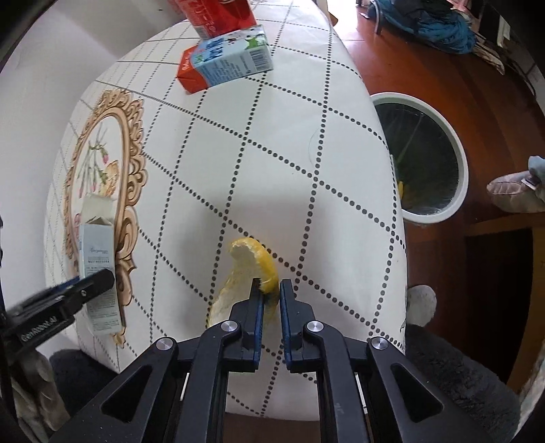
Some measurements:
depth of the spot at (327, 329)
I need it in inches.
About 2.8 in
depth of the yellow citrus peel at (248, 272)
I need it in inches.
About 5.0 in
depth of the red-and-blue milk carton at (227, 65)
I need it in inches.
About 5.2 in
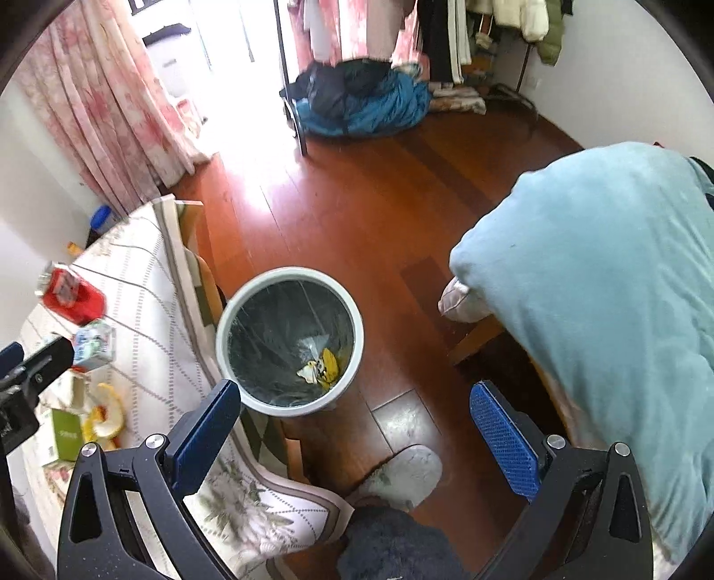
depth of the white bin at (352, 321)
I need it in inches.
About 17.1 in
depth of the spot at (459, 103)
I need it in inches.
About 44.5 in
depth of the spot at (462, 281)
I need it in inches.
About 12.0 in
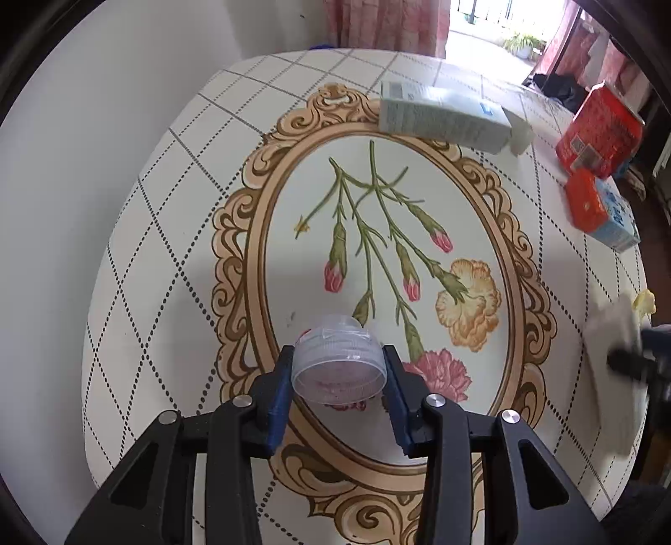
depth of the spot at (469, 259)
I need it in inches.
About 5.5 in
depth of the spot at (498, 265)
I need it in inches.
About 5.4 in
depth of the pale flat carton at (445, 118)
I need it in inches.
About 5.8 in
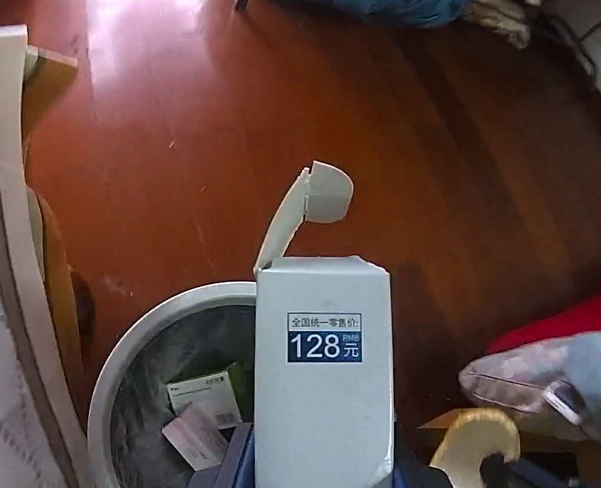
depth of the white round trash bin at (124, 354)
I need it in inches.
About 10.8 in
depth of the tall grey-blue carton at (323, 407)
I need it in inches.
About 3.6 in
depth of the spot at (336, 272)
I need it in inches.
About 4.2 in
